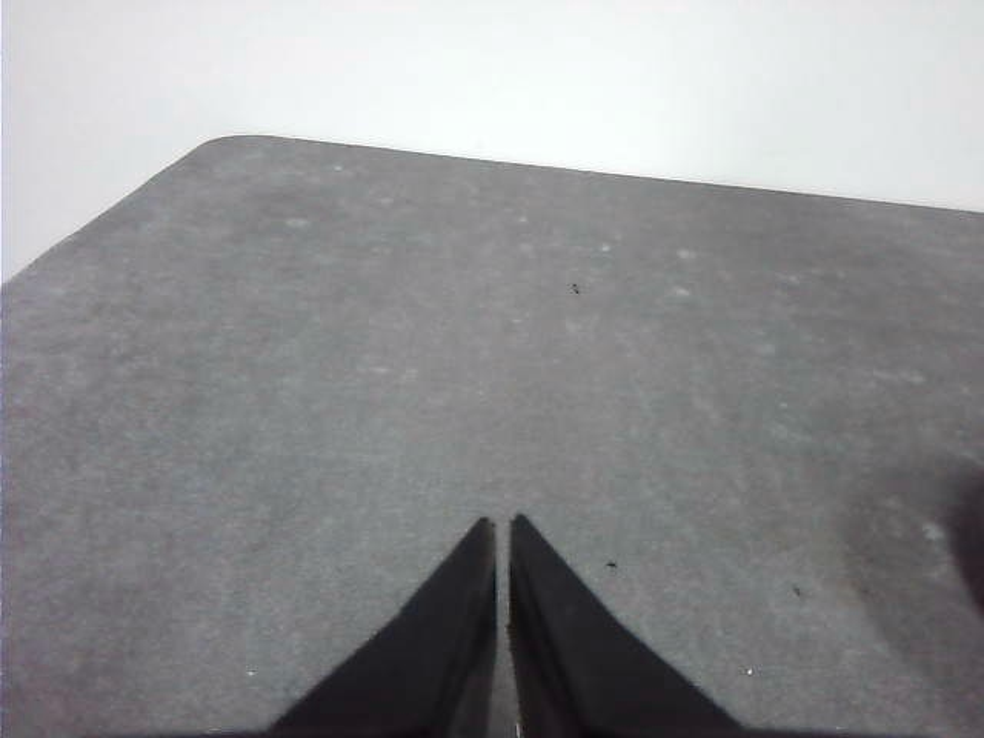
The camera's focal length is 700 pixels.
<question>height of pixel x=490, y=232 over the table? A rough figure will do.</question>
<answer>0 inches</answer>
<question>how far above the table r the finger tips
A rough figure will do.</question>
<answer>5 inches</answer>
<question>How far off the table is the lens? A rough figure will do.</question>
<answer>8 inches</answer>
